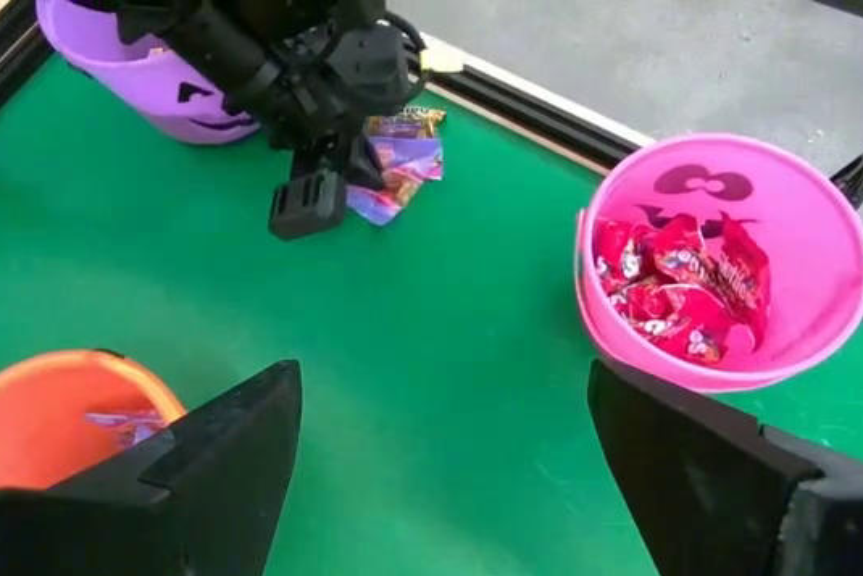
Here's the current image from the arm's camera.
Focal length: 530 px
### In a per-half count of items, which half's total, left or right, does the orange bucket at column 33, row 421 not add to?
right

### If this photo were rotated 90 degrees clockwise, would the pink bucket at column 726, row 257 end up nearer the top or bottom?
bottom

